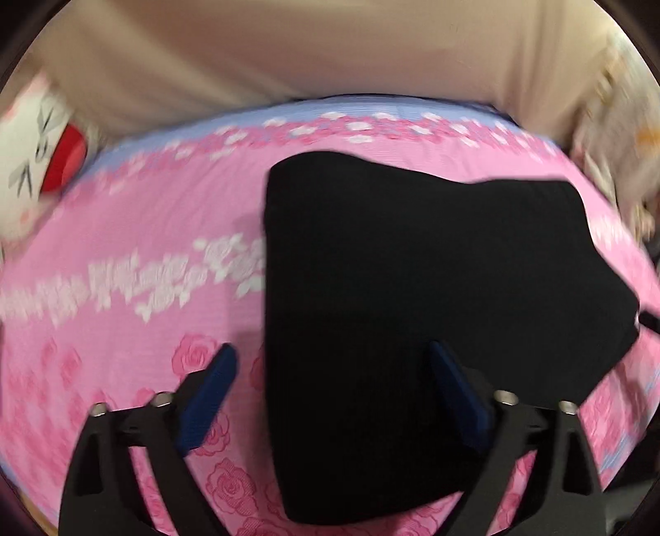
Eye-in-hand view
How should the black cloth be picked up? Pinch it gently through all its layers near an edge and lift slowly so it stays folded.
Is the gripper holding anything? No, its jaws are open and nothing is gripped between them.
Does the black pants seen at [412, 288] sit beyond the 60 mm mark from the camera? yes
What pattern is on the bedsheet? Roses and white flowers
